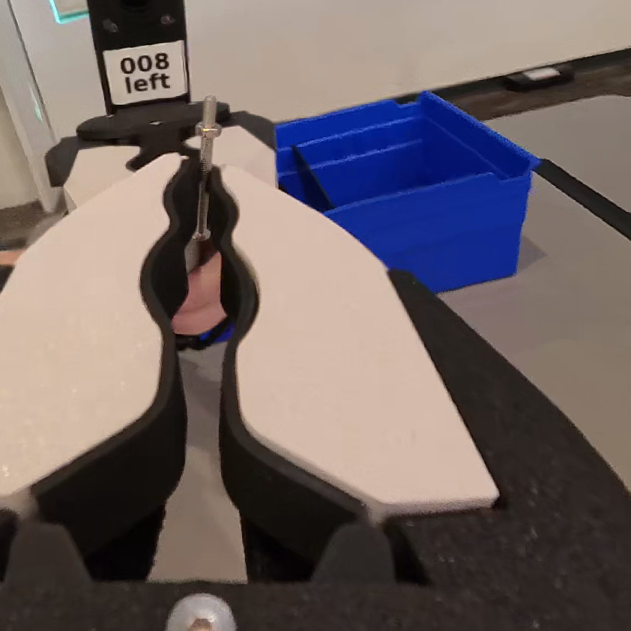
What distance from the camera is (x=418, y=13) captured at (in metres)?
2.783

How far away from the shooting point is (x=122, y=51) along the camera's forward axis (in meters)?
0.259

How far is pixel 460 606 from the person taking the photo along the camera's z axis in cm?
5.9

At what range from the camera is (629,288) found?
19.47 inches

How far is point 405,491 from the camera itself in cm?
7.1

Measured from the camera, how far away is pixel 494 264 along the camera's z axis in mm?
507
